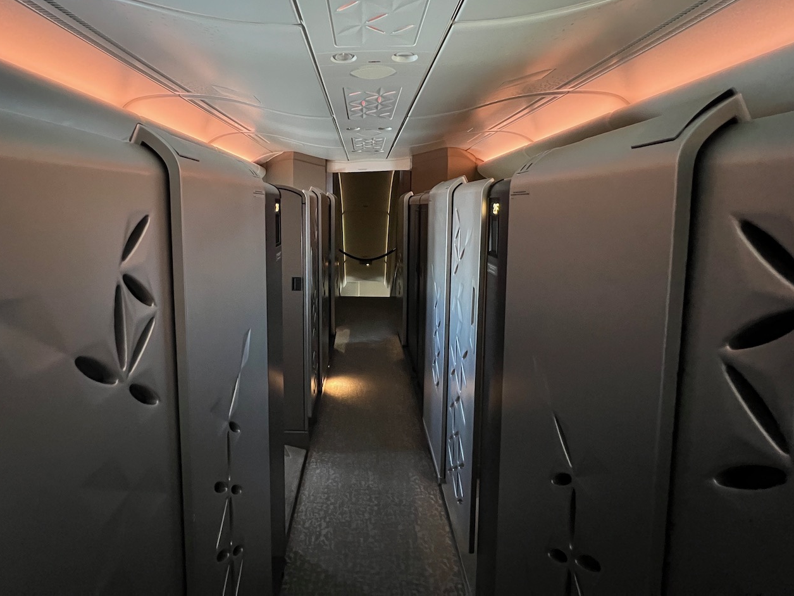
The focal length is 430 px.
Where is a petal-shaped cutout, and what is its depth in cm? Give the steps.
Pixel: (756, 408)
Opposite edges: (726, 364), (787, 453)
Size in the image = √((787 - 726)² + (453 - 364)²) = 108 px
Real size ≈ 14.0 cm
Distance = focal length · real size / size in the image = 430 · 14.0 / 108 = 55.7 cm
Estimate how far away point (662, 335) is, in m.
0.619
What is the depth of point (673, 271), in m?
0.608
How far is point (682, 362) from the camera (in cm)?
60.9
